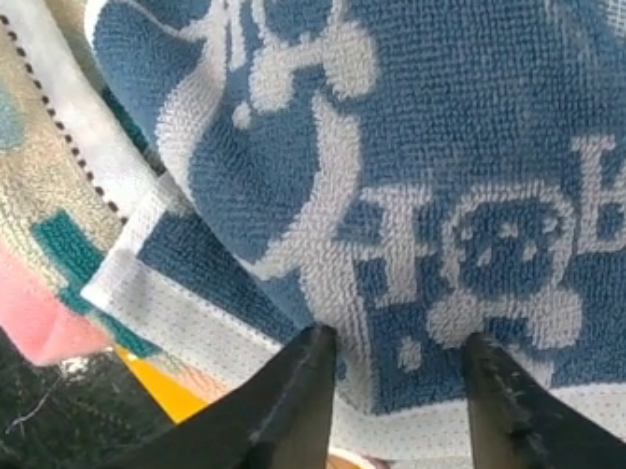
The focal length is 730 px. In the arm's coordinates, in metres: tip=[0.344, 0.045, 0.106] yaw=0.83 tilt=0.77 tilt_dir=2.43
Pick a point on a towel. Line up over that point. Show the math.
Towel: at (398, 118)
Where the gripper would land: (398, 355)
Offset right in the picture ≈ -0.001 m
Offset up in the picture ≈ 0.047 m
Picture right, in the arm's axes = (cos(yaw), sin(yaw)) = (cos(0.83), sin(0.83)) = (0.675, 0.738)
Picture up, in the arm's axes = (-sin(yaw), cos(yaw)) = (-0.738, 0.675)
Move = offset right * picture right + offset up * picture up = -0.001 * (0.675, 0.738) + 0.047 * (-0.738, 0.675) = (-0.035, 0.031) m
Goal = tip + move = (0.344, 0.045) + (-0.035, 0.031) = (0.309, 0.076) m
Distance to move = sqrt((-0.035)^2 + 0.031^2) = 0.047 m
Lined up before moving (within 0.02 m)? 0.047 >= 0.02, so no
